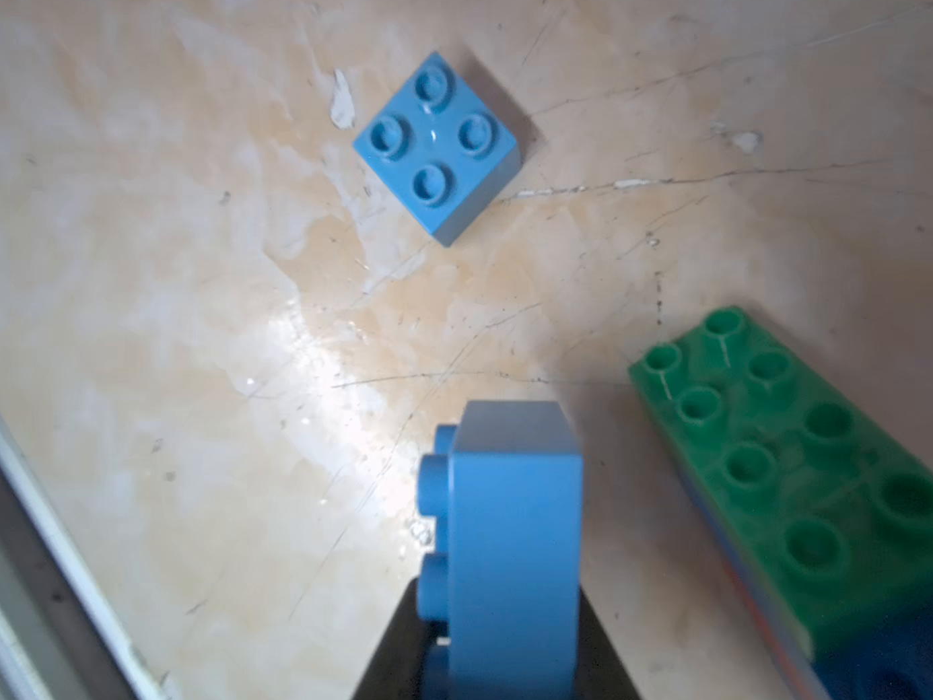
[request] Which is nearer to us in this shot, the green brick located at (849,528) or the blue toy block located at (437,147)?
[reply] The green brick
